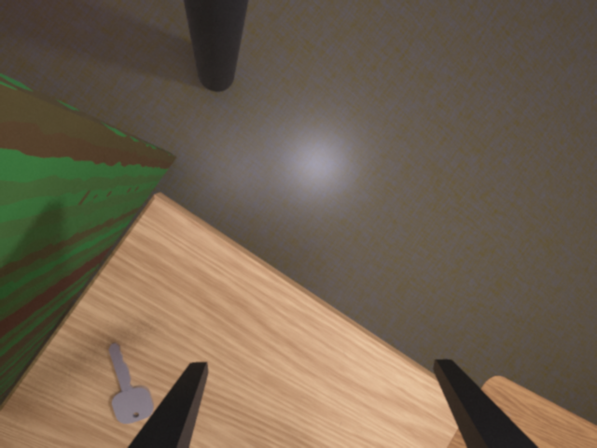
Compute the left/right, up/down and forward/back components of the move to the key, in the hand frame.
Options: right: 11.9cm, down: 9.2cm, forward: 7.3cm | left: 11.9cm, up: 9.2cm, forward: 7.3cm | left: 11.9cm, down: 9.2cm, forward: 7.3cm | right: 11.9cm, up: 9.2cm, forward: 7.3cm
left: 11.9cm, down: 9.2cm, forward: 7.3cm
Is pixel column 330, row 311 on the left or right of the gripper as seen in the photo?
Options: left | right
right
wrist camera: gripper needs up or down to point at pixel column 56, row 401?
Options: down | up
down
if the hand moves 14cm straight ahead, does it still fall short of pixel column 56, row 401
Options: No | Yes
No
